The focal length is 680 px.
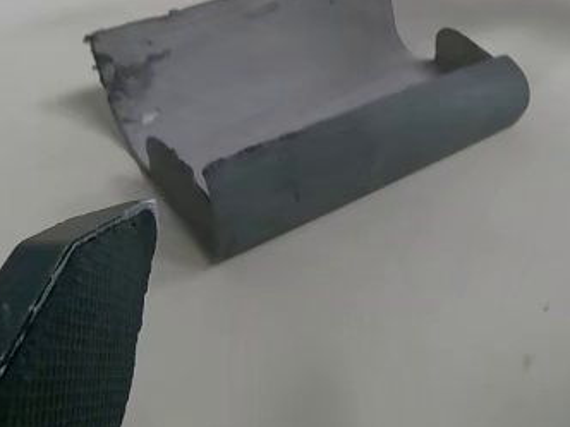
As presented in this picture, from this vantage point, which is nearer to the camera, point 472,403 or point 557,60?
point 472,403

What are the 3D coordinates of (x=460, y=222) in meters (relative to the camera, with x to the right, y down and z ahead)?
(0.067, 0.003, 0.254)

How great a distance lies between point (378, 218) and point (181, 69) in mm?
117

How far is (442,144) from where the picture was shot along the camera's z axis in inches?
10.83

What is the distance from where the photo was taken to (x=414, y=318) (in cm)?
22.1

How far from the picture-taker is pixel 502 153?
28.2 centimetres

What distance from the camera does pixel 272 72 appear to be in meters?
0.317

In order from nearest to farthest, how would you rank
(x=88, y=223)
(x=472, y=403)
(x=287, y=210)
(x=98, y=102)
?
(x=88, y=223) < (x=472, y=403) < (x=287, y=210) < (x=98, y=102)

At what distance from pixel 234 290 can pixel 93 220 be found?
0.144 metres

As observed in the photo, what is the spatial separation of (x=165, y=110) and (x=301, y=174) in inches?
3.18

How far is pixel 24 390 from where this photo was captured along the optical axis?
0.213 feet

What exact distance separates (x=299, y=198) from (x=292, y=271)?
0.095ft

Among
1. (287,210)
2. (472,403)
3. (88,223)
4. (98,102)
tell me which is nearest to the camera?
(88,223)

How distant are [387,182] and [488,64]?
72mm

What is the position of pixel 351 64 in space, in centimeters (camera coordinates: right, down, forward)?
(3.3, -7.3, 32.7)

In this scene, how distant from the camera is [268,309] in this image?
0.226m

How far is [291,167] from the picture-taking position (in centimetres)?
24.6

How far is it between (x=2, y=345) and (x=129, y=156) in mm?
224

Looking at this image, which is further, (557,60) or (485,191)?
(557,60)

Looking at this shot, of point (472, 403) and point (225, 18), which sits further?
point (225, 18)

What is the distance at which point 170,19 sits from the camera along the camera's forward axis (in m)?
0.303

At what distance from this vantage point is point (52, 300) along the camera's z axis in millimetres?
71

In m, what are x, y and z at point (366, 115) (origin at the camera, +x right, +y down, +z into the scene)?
(0.031, -0.037, 0.254)
